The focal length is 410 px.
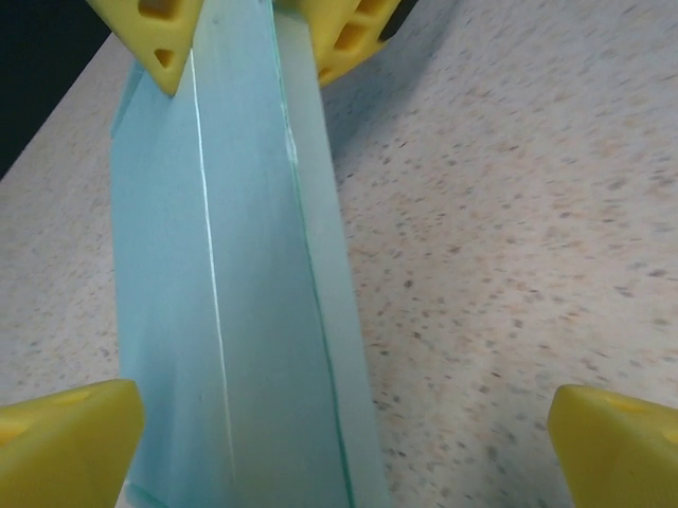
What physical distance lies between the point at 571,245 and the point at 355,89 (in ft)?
0.515

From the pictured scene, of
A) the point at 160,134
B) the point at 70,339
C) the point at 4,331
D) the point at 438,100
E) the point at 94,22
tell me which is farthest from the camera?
the point at 94,22

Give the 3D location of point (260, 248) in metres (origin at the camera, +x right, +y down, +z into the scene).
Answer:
(-0.016, -0.001, 0.086)

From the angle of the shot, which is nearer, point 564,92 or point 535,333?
point 535,333

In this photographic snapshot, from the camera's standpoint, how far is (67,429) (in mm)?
71

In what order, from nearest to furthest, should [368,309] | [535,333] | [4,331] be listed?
[535,333] < [368,309] < [4,331]

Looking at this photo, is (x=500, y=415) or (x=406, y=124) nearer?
(x=500, y=415)

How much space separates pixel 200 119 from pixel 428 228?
0.113 meters

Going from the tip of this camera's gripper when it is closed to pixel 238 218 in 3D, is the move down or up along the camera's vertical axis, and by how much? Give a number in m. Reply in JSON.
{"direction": "up", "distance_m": 0.042}

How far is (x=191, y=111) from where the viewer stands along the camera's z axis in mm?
107

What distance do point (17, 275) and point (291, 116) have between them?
377mm

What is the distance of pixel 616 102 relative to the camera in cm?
17.0

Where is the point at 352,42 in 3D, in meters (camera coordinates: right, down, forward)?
(0.004, -0.068, 0.132)

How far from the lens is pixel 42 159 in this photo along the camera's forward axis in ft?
1.425

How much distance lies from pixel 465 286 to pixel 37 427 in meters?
0.141

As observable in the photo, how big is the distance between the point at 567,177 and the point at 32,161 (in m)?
0.518

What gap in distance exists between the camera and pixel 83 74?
49.4 cm

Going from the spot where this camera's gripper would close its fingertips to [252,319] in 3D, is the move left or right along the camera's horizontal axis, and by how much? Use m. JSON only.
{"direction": "left", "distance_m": 0.020}

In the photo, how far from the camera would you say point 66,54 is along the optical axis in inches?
19.07

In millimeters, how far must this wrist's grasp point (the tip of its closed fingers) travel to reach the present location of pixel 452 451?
71

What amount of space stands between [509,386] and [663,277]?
0.062 m

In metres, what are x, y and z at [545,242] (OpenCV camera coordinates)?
(0.080, -0.004, 0.158)

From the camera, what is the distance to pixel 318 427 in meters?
0.075

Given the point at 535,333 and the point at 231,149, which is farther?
the point at 535,333

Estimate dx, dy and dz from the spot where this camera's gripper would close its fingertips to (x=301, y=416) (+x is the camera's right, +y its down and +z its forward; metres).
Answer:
(-0.008, -0.003, -0.015)

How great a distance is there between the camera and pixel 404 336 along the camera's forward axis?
168mm

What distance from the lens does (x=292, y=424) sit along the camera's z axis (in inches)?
3.10
